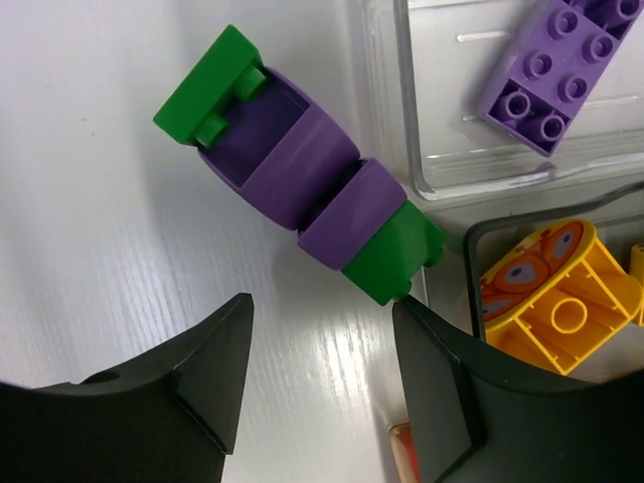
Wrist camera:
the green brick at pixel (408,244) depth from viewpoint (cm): 12.2
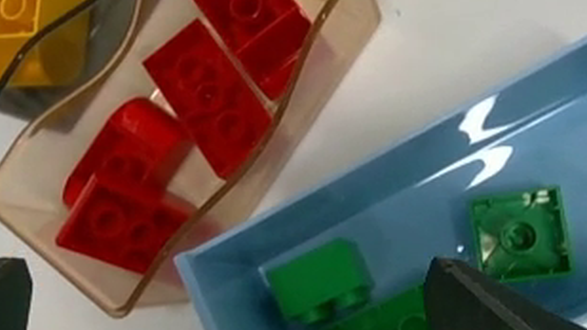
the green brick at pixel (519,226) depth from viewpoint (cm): 26.8
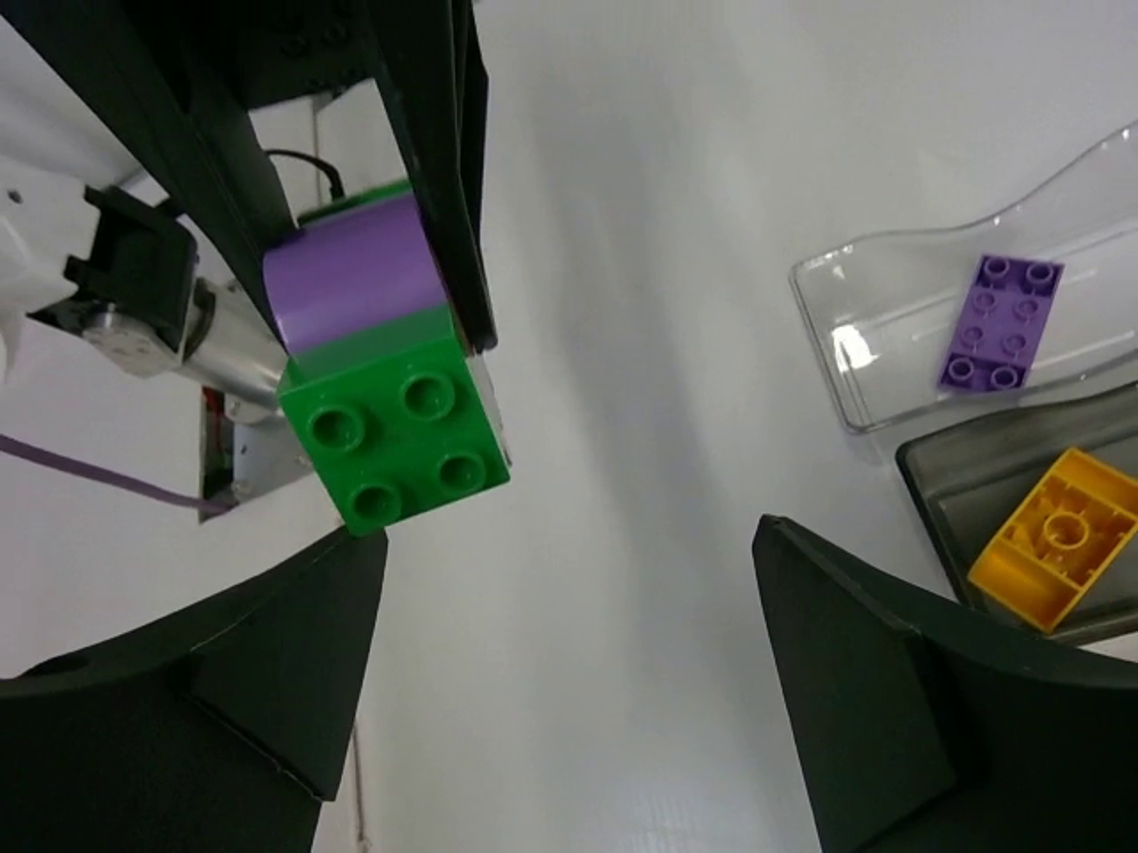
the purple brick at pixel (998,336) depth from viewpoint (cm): 28.9
